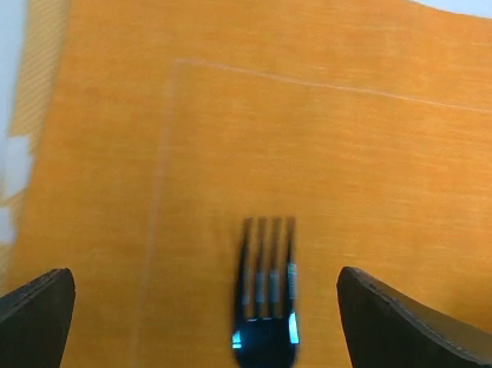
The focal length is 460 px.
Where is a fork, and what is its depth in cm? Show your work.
Location: (267, 336)
Opposite edges: (237, 361), (294, 361)
Apparent size = 294 − 237 = 57 px
Physical size ≈ 2.1 cm
Distance from the camera = focal length × physical size / apparent size = 460 × 2.1 / 57 = 16.9 cm
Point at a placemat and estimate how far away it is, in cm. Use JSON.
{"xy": [222, 97], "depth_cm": 18.8}
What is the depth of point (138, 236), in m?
0.17
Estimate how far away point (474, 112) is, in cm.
20.2
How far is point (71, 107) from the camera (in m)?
0.18
